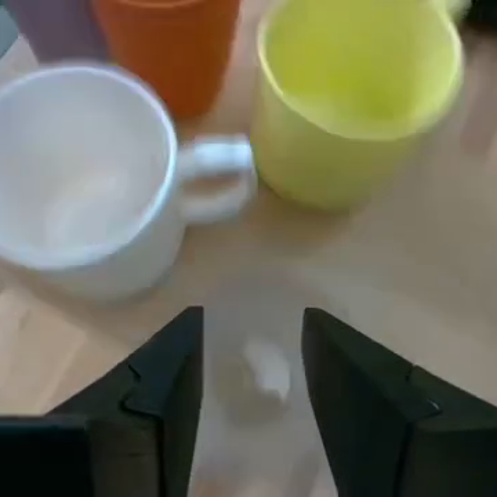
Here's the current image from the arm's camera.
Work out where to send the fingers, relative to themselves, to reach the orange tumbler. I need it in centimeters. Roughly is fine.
left 3, up 8 and forward 12
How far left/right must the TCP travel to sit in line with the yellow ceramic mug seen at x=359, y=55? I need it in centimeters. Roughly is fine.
right 6
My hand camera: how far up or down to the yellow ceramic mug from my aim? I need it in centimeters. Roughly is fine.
up 7
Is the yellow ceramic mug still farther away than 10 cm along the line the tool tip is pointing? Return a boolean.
True
